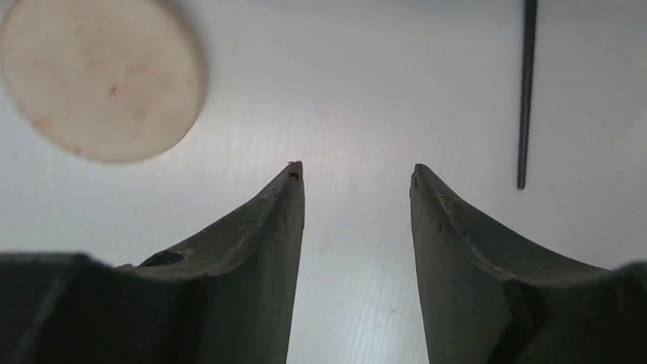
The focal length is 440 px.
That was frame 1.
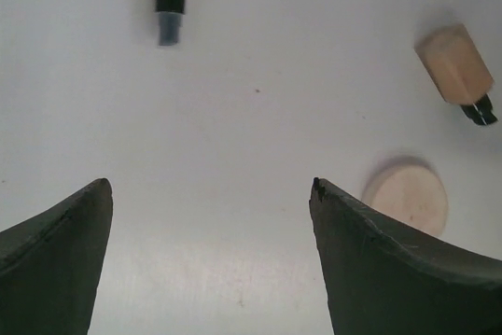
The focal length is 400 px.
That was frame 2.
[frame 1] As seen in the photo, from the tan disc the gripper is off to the right.
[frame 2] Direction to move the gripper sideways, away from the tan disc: left.
